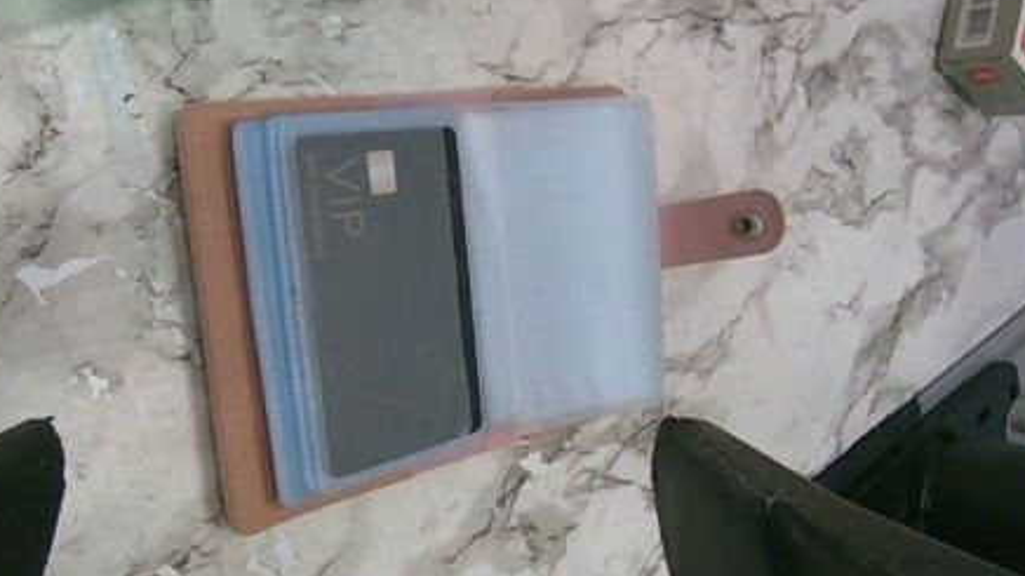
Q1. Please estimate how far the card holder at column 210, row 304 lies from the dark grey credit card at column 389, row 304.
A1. 5.0 centimeters

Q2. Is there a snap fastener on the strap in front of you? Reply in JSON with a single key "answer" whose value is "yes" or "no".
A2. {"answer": "yes"}

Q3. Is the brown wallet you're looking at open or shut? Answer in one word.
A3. Open

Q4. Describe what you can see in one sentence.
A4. A brown card holder with clear plastic sleeves lies on a marble-patterned surface, with a dark grey VIP card in one sleeve and dark gripper fingers at the lower edges of the view.

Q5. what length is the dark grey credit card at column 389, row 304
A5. 8.5 centimeters

